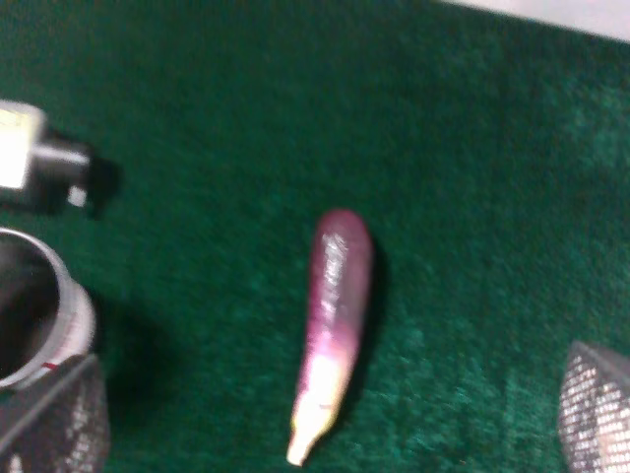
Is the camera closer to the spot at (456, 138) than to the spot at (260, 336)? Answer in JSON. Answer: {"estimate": false}
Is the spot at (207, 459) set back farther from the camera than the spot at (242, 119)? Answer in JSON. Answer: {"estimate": false}
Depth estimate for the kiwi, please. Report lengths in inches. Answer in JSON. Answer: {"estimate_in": null}
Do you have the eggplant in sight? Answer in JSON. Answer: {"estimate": true}
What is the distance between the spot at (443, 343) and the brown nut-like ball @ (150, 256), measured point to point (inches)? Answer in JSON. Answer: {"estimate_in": null}
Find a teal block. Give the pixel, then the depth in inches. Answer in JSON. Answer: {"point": null, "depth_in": null}
